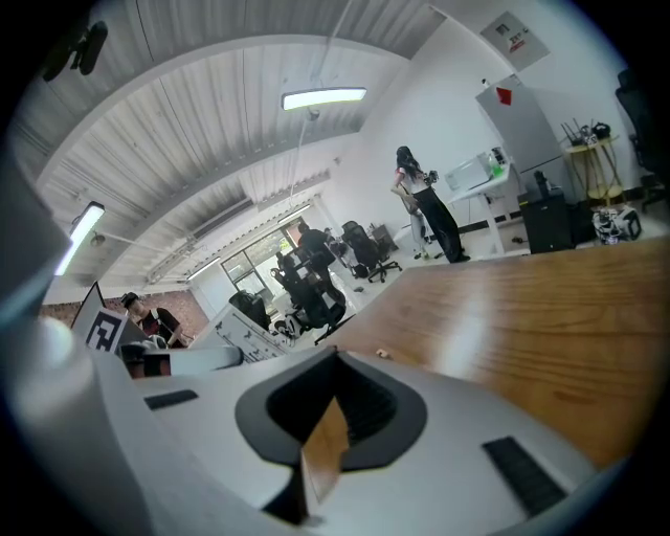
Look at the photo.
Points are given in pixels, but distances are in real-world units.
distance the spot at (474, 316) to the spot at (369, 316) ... 1.0 ft
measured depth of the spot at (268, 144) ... 6.9 ft
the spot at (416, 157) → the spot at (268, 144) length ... 8.1 ft
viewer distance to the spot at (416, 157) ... 7.1 ft
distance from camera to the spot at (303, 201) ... 15.0 ft
